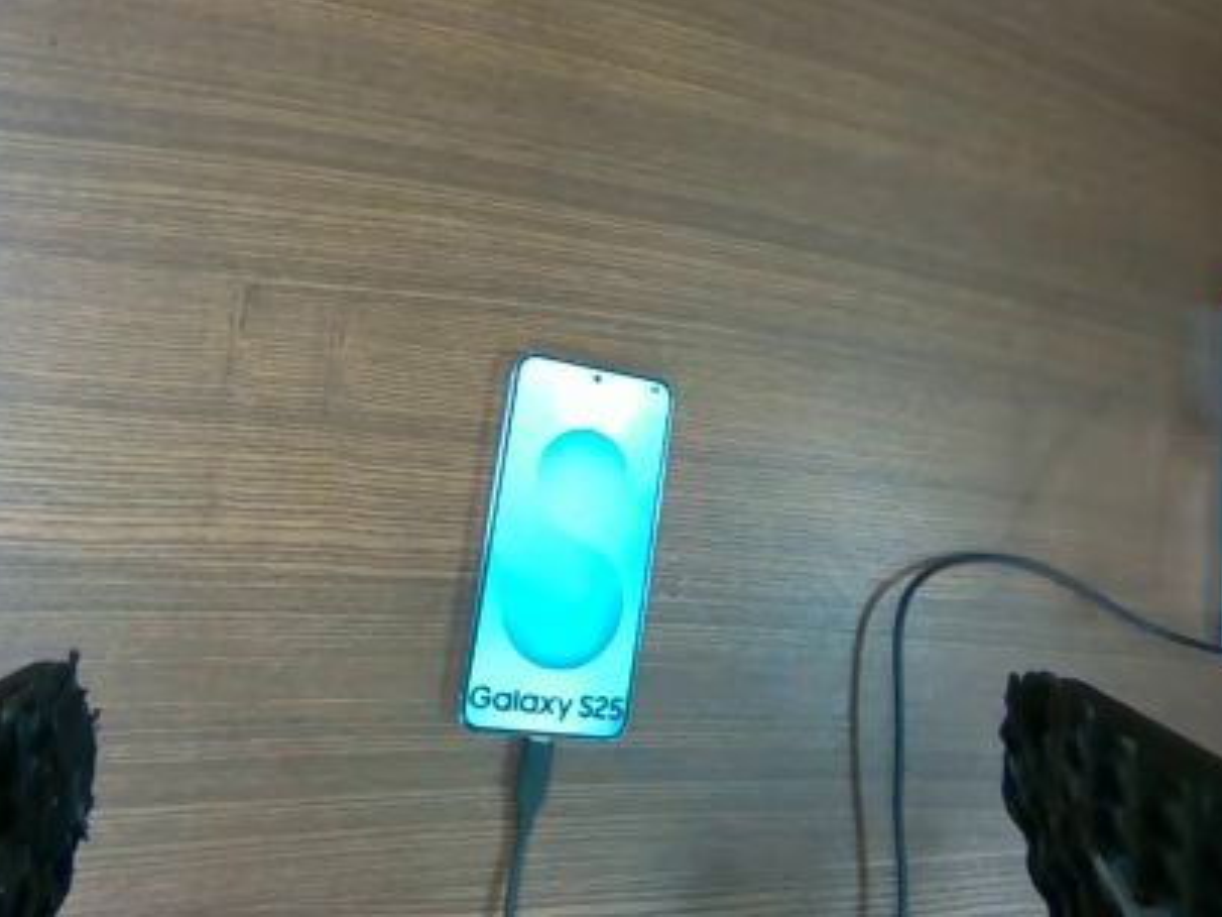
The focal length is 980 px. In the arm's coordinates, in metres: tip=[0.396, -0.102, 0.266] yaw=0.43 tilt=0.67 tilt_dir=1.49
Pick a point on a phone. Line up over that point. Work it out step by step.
Phone: pixel (588, 416)
Going straight down, the gripper lands at: (282, 551)
Offset right in the image ~ 0.117 m
Offset up in the image ~ 0.053 m
Image right, in the arm's axes = (cos(yaw), sin(yaw)) = (cos(0.43), sin(0.43)) = (0.909, 0.417)
Image up, in the arm's axes = (-sin(yaw), cos(yaw)) = (-0.417, 0.909)
Move = offset right * image right + offset up * image up = 0.117 * (0.909, 0.417) + 0.053 * (-0.417, 0.909) = (0.084, 0.097) m
Goal = tip + move = (0.396, -0.102) + (0.084, 0.097) = (0.480, -0.005) m
Distance to move = sqrt(0.084**2 + 0.097**2) = 0.128 m
Lined up already (within 0.02 m)? 0.128 >= 0.02, so no
